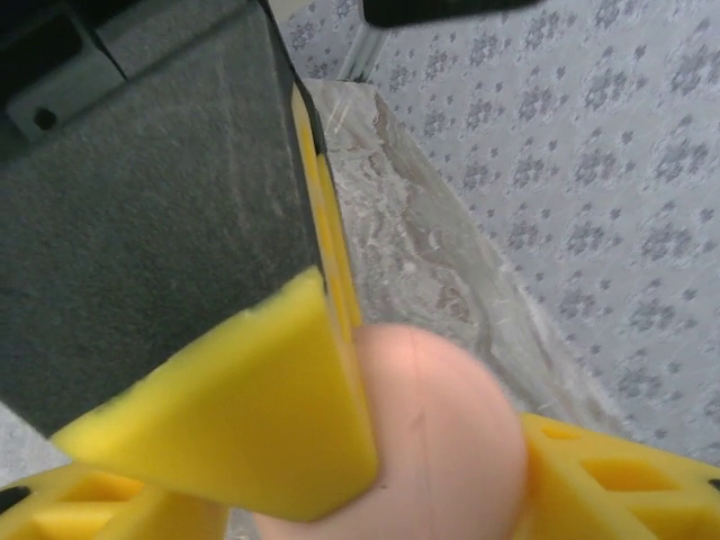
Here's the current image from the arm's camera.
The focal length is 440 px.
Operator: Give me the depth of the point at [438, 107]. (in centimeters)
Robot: 68.8 centimeters
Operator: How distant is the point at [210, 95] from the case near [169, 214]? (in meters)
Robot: 0.015 meters
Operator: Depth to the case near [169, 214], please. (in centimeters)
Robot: 5.1 centimeters
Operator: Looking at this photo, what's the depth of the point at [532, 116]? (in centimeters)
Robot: 57.2 centimeters
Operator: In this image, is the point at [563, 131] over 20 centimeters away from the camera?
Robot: yes
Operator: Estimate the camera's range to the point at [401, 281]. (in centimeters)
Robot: 50.5 centimeters
